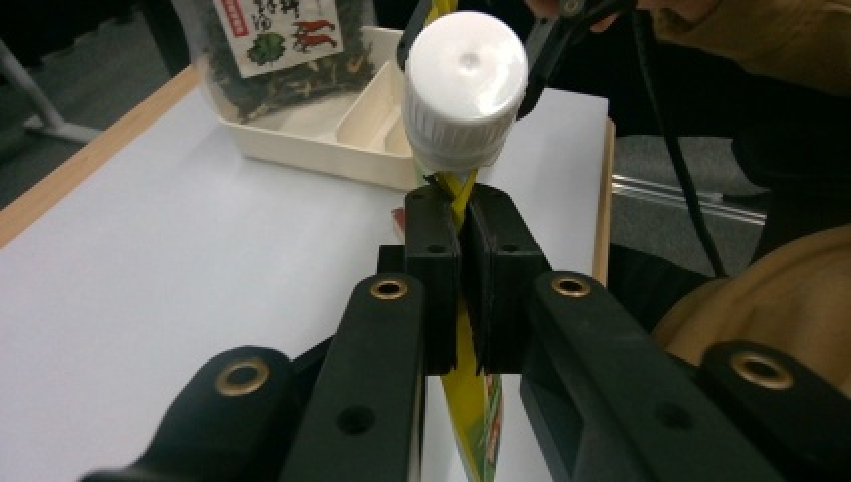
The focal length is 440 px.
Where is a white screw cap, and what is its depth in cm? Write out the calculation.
Pixel: (468, 65)
Opposite edges: (407, 89), (523, 95)
Size in the image = √((523 - 407)² + (95 - 89)²) = 116 px
Physical size ≈ 2.4 cm
Depth = focal length · physical size / size in the image = 440 · 2.4 / 116 = 9.1 cm
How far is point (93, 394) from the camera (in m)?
0.30
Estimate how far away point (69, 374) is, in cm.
31.1
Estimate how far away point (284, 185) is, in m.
0.43
